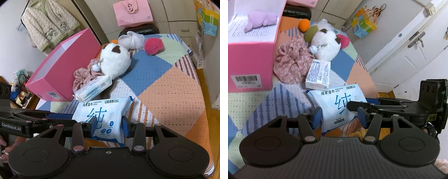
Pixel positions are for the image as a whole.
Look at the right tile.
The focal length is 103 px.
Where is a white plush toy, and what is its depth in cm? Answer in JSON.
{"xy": [327, 45], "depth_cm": 22.0}
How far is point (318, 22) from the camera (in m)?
0.282
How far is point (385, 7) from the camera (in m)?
0.661
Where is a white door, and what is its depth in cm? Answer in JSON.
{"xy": [406, 48], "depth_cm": 71.7}
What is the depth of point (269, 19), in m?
0.203
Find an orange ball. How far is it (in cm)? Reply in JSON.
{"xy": [304, 24], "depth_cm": 27.4}
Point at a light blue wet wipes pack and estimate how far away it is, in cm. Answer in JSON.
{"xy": [337, 104], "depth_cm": 18.5}
